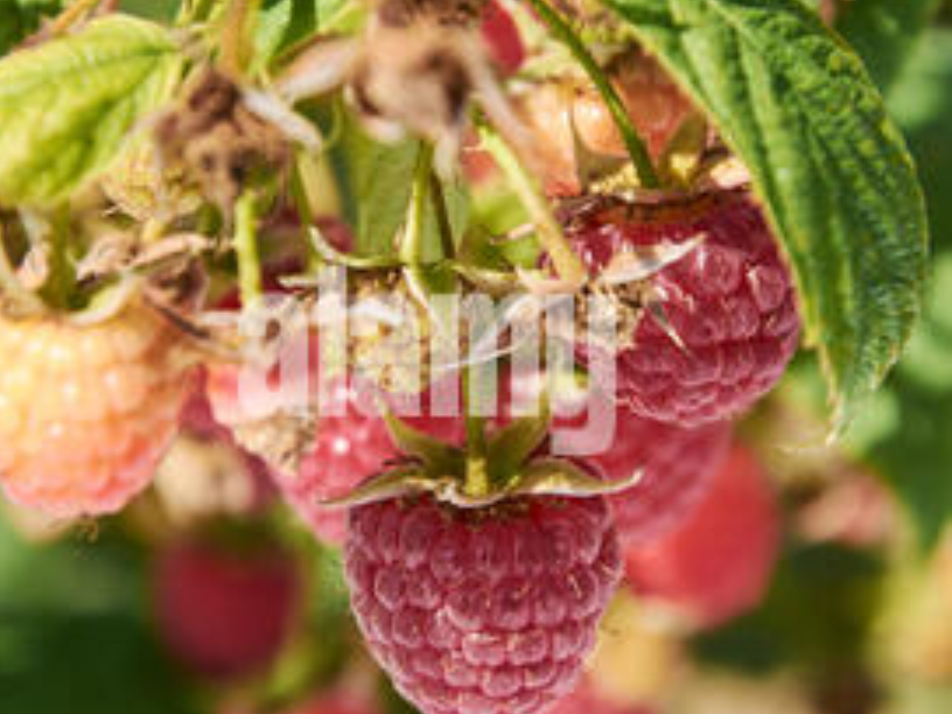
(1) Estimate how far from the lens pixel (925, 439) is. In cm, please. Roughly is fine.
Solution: 26cm or so.
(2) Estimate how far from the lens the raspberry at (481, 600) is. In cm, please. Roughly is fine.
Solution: 19cm or so.
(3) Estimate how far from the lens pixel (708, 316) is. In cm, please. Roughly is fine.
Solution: 19cm or so.
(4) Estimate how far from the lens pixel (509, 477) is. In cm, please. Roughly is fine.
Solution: 19cm or so.
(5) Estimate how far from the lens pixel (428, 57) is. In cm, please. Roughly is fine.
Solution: 16cm or so.
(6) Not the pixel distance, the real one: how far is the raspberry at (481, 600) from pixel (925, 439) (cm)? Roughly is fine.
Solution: They're about 8cm apart.
